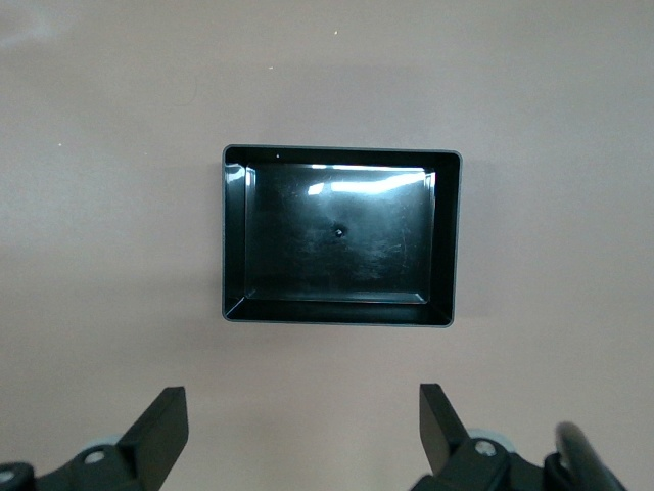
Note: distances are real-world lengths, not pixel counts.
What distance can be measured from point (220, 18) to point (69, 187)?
14.15 inches

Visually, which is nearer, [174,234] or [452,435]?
[452,435]

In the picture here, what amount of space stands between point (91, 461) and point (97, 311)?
639 mm

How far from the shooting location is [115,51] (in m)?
0.614

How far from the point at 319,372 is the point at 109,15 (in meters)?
0.657

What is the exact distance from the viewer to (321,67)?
613 mm

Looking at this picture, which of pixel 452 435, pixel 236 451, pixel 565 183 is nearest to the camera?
pixel 452 435

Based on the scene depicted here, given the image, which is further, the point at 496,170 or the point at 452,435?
the point at 496,170

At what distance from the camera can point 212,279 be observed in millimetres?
646

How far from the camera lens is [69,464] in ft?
0.333

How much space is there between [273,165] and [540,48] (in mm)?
451

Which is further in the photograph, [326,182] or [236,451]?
[236,451]

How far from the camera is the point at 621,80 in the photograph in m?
0.607

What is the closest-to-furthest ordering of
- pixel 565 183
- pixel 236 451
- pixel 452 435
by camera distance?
1. pixel 452 435
2. pixel 565 183
3. pixel 236 451

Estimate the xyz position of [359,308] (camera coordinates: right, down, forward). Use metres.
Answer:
(0.046, 0.096, 0.620)

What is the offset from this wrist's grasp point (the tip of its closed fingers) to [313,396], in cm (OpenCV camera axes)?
(-1.7, 19.0, 49.6)

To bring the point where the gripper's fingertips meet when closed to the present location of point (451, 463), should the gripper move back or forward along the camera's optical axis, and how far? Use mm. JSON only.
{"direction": "back", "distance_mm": 62}

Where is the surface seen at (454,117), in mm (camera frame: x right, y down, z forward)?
(195, -203, 617)

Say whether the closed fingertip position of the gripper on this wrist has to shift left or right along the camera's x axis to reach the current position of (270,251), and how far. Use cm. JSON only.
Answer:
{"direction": "left", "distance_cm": 8.5}

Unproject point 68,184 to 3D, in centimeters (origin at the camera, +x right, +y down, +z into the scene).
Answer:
(-42.0, -10.1, 63.2)

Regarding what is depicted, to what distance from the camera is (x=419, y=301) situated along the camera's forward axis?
2.104 feet

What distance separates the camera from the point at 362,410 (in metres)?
0.661

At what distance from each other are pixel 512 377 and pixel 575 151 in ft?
1.242

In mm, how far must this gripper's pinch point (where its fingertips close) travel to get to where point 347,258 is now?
478

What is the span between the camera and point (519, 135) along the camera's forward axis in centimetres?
61.7

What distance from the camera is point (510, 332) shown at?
0.646 meters

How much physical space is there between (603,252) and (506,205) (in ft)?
0.579
